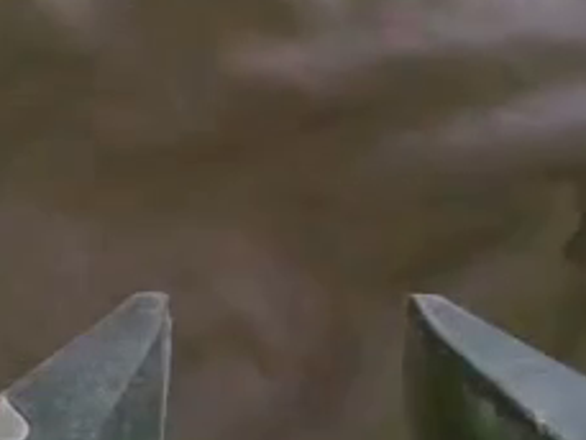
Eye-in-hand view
depth reading for pixel (88, 292) ... 18 cm.
sensor-to-pixel (101, 303) distance ... 18 cm.
depth to pixel (203, 351) ... 18 cm.
pixel (246, 34) observed depth ... 18 cm.
estimated depth of pixel (323, 170) ... 19 cm.
pixel (103, 157) z-depth ... 18 cm.
